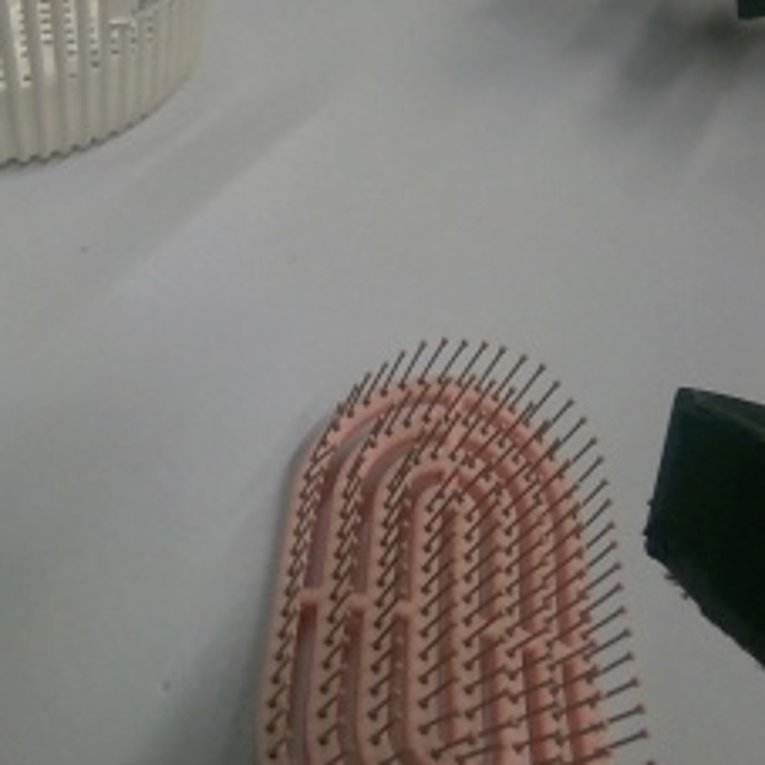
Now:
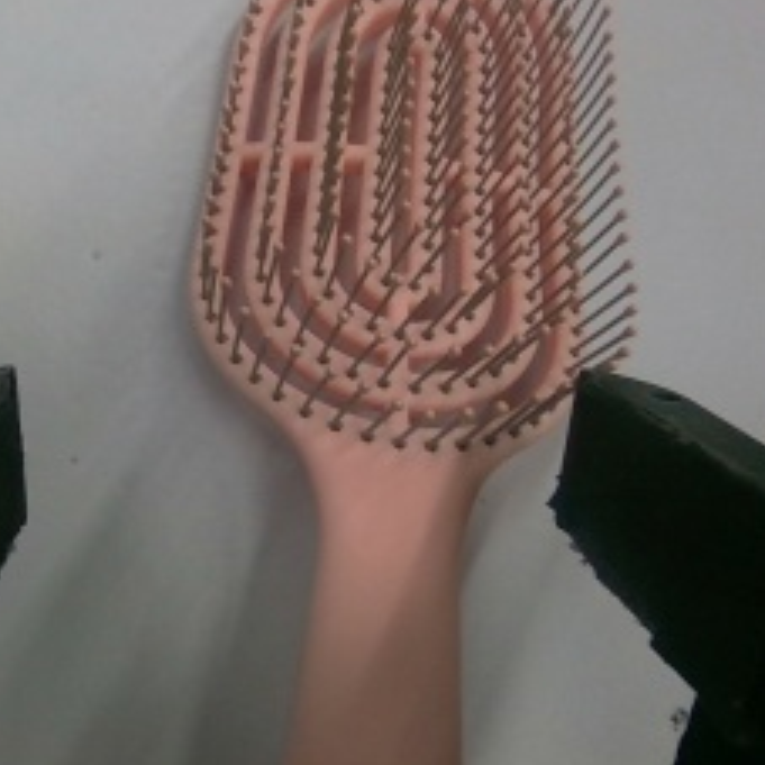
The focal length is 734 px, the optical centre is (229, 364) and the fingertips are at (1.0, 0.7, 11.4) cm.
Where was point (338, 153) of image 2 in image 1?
[387, 609]
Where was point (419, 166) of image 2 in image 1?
[458, 630]
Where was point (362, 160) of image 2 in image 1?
[408, 618]
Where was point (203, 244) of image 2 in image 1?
[269, 693]
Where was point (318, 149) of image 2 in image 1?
[370, 604]
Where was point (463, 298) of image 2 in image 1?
[504, 761]
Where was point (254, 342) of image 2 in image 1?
out of view
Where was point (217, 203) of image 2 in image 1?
[282, 651]
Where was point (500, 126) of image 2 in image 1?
[524, 587]
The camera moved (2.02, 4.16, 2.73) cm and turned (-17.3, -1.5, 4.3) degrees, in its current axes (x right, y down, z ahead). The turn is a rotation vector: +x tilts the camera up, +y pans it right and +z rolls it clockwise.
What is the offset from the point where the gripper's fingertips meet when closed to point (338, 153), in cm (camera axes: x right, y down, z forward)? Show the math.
Match in image 1: (387, 609)
Lens distortion: small
Without the rotation = (387, 609) rotated by (17.3, 1.5, -4.3) degrees = (408, 367)
Parallax in y = 367 - 153 = 214 px
Pixels from centre = 367 - 364 = 3 px
Depth = (focal length × move down - pixels from centre × move ahead) / parallax = (734 × 4.16 - 3 × 2.73) / 214 = (3053.44 - 8.19) / 214 = 3045.25 / 214 = 14.2 cm
Right of the camera = (x - centre x) × depth / focal length = (338 - 229) × 14.2 / 734 = 2.1 cm
Down from the camera = (y - centre y) × depth / focal length = (153 - 364) × 14.2 / 734 = -4.1 cm
From the fingertips = (right, down, depth) - fingertips = (2.1, -4.1, 14.2) - (1.0, 0.7, 11.4) = (1.1, -4.8, 2.8) cm
Between the fingers? no
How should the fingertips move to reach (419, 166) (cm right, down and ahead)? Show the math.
Match in image 1: (458, 630)
Lens distortion: small
Without the rotation = (458, 630) rotated by (17.3, 1.5, -4.3) degrees = (476, 382)
Parallax in y = 382 - 166 = 216 px
Pixels from centre = 382 - 364 = 18 px
Depth = (focal length × move down - pixels from centre × move ahead) / parallax = (734 × 4.16 - 18 × 2.73) / 216 = (3053.44 - 49.14) / 216 = 3004.3 / 216 = 13.9 cm
Right of the camera = (x - centre x) × depth / focal length = (419 - 229) × 13.9 / 734 = 3.6 cm
Down from the camera = (y - centre y) × depth / focal length = (166 - 364) × 13.9 / 734 = -3.7 cm
From the fingertips = (right, down, depth) - fingertips = (3.6, -3.7, 13.9) - (1.0, 0.7, 11.4) = (2.6, -4.4, 2.5) cm
Between the fingers? no
